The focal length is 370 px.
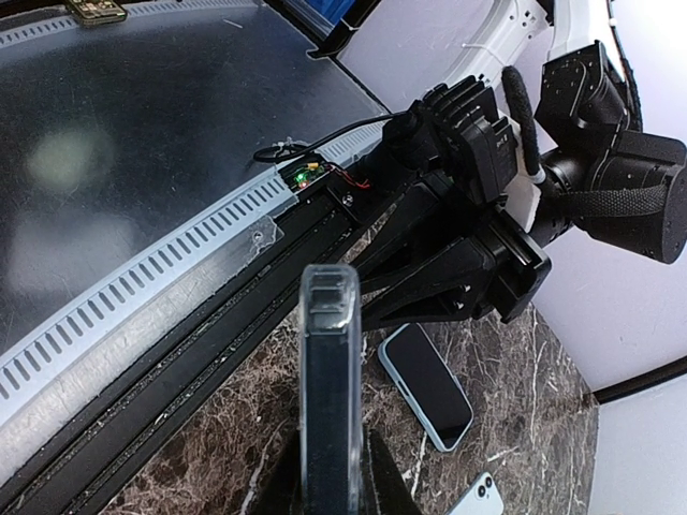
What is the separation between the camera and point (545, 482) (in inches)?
17.53

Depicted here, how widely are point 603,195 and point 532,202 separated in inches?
2.00

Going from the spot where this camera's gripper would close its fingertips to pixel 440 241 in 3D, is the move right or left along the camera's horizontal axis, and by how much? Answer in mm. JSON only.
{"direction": "right", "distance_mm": 64}

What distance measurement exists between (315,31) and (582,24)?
56.2 cm

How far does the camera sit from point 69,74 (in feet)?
1.001

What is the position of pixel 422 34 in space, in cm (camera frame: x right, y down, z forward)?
(15.8, -39.6, 55.7)

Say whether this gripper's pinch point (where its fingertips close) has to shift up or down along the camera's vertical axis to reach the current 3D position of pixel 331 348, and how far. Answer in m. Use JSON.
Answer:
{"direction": "up", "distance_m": 0.037}

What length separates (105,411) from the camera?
21.5 centimetres

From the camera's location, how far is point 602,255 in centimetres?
57.9

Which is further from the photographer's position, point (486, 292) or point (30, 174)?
point (30, 174)

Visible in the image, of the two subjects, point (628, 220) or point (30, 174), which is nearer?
point (628, 220)

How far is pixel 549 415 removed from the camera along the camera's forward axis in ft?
1.722

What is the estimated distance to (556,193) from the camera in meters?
0.190

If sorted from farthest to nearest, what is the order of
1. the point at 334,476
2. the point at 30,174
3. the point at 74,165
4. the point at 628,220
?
the point at 74,165 → the point at 30,174 → the point at 628,220 → the point at 334,476

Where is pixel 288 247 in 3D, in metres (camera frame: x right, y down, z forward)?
(-0.047, -0.012, 0.379)

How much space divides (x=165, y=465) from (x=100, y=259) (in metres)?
0.169

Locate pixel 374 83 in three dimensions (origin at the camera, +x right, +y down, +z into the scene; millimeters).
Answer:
(79, -339, 654)

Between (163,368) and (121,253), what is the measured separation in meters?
0.101

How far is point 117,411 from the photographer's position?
0.220m

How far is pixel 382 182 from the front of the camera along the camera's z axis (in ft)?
1.601

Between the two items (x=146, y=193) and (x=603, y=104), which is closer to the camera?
(x=603, y=104)

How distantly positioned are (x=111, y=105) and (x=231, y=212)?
0.606 feet

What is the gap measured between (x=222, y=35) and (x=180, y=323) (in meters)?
0.455

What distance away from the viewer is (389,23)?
569 millimetres

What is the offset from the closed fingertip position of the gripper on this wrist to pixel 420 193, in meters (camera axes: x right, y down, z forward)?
(0.048, -0.088, 0.107)

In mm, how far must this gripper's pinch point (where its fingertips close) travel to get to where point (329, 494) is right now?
36

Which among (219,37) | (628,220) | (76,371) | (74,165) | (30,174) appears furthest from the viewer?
(219,37)
